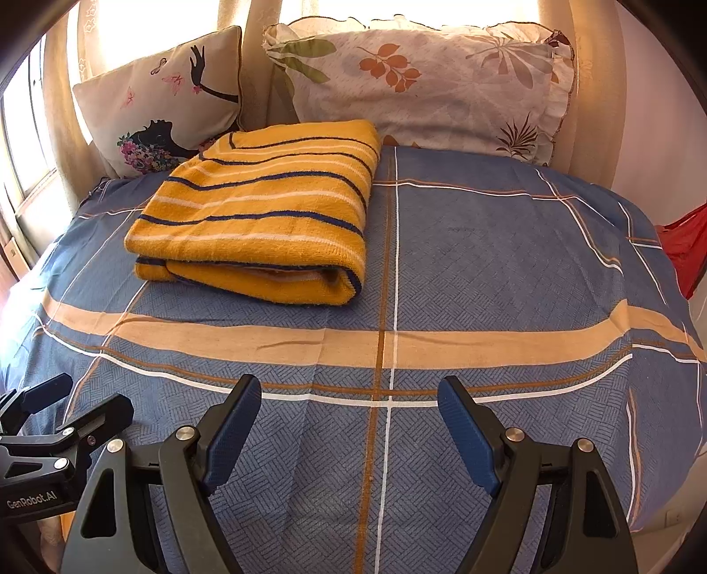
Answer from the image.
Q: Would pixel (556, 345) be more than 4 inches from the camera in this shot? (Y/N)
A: Y
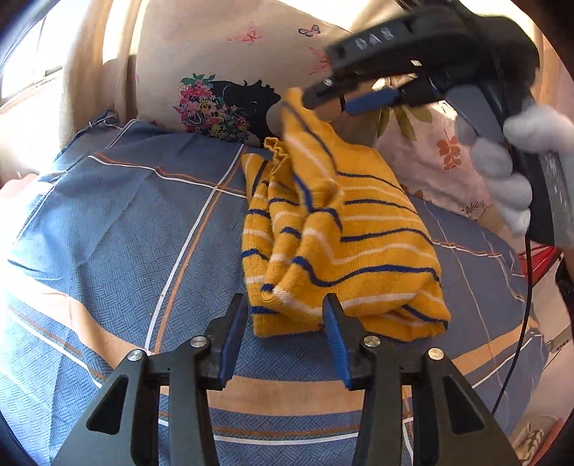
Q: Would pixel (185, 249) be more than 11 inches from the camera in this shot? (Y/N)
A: N
